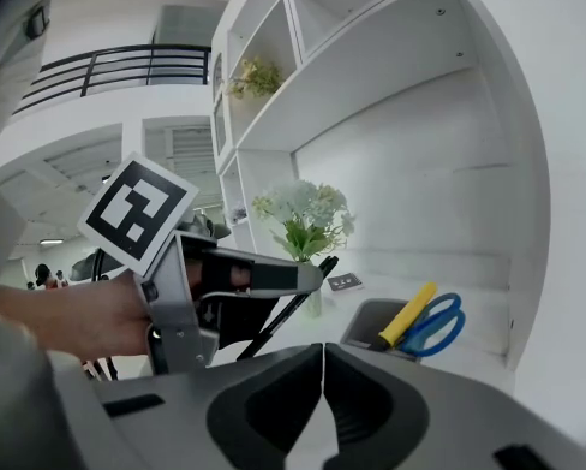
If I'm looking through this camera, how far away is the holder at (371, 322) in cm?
About 20.9 centimeters

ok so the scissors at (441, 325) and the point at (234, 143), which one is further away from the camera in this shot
The point at (234, 143)

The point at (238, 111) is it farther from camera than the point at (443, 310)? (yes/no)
Yes

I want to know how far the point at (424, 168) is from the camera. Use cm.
About 36.1 centimeters

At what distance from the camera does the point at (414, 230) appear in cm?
About 40.4 centimeters

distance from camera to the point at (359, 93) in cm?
About 38.1 centimeters

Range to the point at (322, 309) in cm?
About 38.9 centimeters

